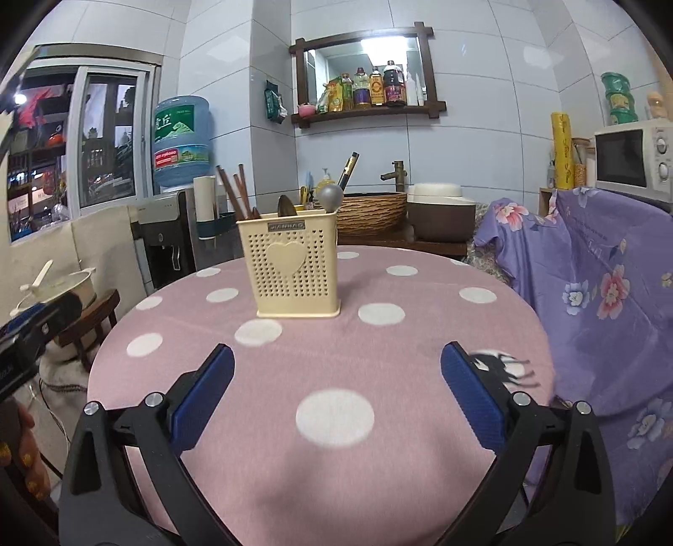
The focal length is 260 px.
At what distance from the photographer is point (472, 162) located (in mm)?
1048

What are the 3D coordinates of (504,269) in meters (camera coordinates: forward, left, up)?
(0.683, -0.516, 0.008)

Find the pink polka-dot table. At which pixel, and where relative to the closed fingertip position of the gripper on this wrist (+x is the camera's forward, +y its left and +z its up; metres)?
(328, 378), offset (0.132, 0.011, -0.078)

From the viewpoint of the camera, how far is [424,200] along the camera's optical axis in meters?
0.74

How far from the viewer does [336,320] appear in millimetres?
382

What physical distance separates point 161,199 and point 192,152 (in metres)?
0.23

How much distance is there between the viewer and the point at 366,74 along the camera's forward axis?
99.6 cm

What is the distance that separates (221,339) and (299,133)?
1.24 meters

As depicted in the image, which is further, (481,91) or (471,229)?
(481,91)

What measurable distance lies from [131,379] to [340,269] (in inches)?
19.09

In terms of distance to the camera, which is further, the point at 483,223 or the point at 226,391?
the point at 483,223

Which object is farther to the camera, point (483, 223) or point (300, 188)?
point (300, 188)

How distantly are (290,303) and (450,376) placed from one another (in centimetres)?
31.6

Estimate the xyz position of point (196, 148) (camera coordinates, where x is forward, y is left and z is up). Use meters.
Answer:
(0.849, 0.571, 0.500)

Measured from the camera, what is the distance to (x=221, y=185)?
1021 millimetres

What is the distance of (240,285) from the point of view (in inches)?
21.29

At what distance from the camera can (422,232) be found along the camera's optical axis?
80.1cm

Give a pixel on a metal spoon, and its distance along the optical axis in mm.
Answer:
(331,196), 357 mm

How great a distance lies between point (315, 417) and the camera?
209 mm
